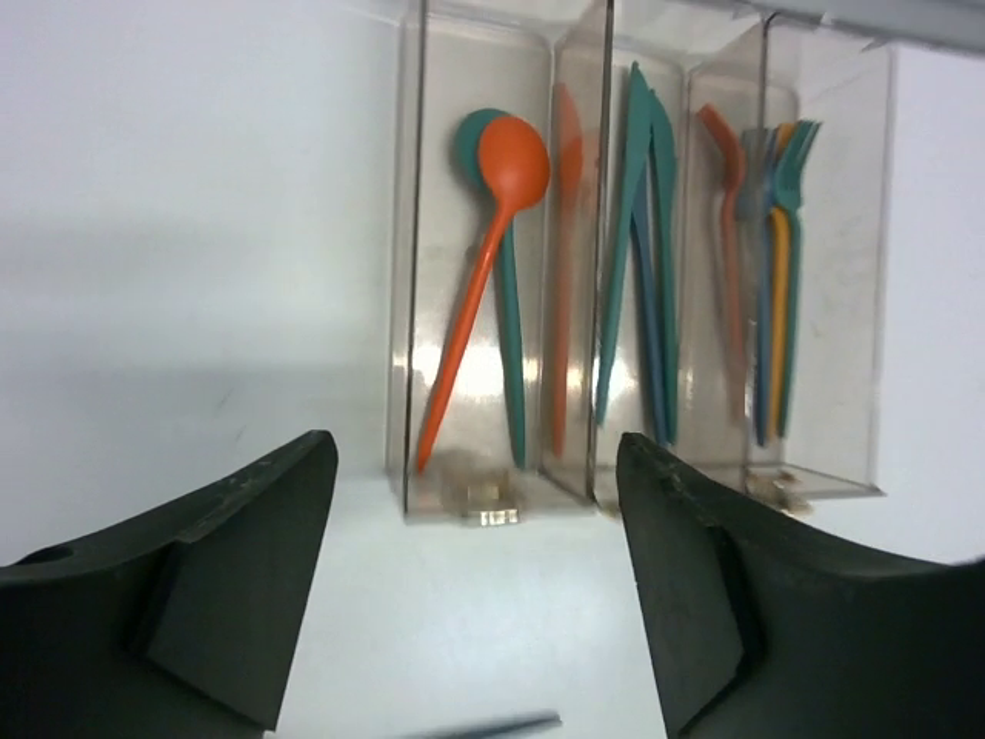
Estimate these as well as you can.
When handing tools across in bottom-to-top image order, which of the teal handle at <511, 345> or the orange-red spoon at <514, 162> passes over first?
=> The teal handle
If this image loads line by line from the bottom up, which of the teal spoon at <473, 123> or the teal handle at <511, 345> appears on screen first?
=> The teal handle
